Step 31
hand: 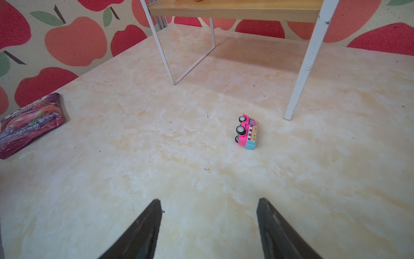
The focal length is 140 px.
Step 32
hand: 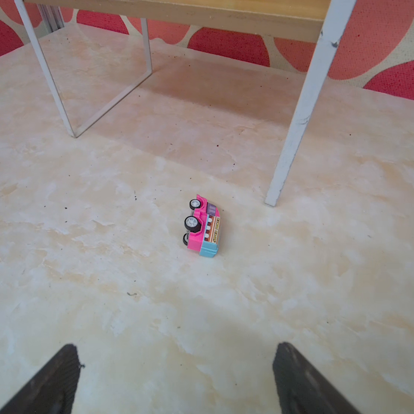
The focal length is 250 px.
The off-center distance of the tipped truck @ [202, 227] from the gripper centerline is 1.0 in to the right.
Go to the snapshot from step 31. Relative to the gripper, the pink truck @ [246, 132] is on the right.
